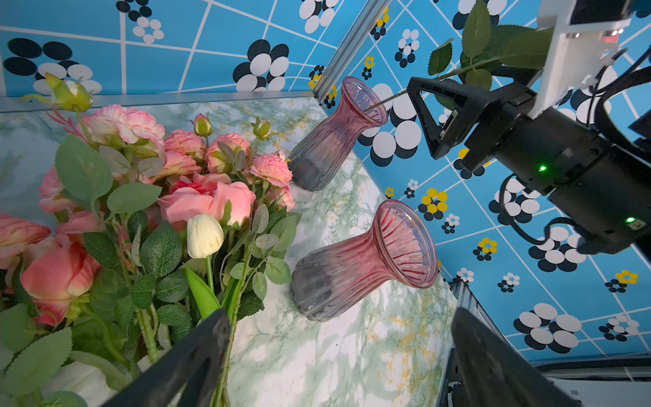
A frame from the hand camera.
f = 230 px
Input: If the broad green leaf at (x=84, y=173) were nudged slightly to the right from the camera's view, would the broad green leaf and the ribbed pink vase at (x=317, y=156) end up closer together or further apart?
Output: closer together
Input: With +z pointing forward from the camera, does the broad green leaf have the lesser z coordinate compared with the ribbed pink vase?
Output: yes
Input: Suppose the broad green leaf gets nudged to the left in the picture; would it end up more centred?
Output: no
Input: Would a camera move just long enough to touch the ribbed pink vase be too short to touch the broad green leaf?
Output: no
